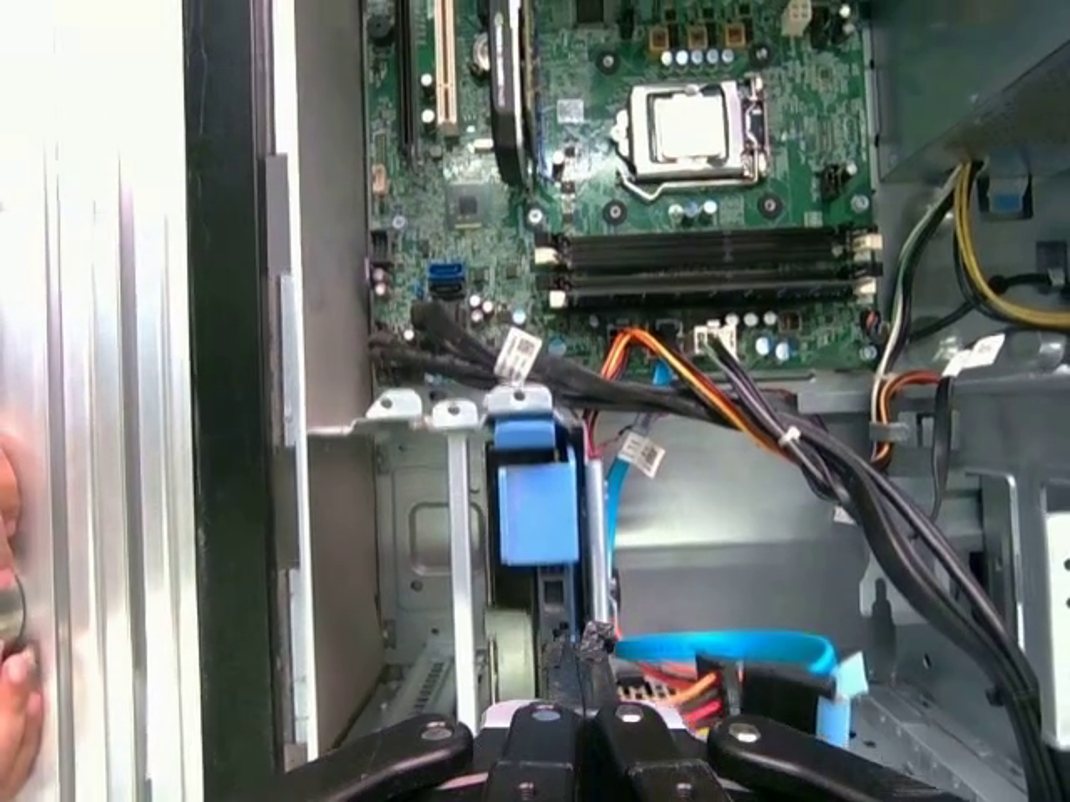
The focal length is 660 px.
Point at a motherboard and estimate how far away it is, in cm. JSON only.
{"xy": [592, 167], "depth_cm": 32.2}
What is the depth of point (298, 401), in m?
0.170
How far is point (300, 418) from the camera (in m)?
0.171
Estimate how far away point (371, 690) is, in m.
0.297
